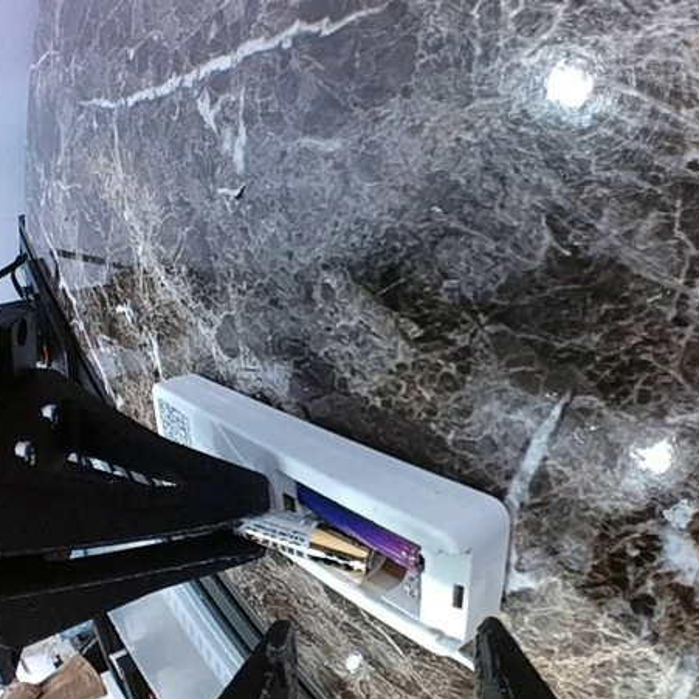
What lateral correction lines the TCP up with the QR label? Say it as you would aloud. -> Eight centimetres to the left
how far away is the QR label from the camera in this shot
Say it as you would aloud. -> Eighteen centimetres
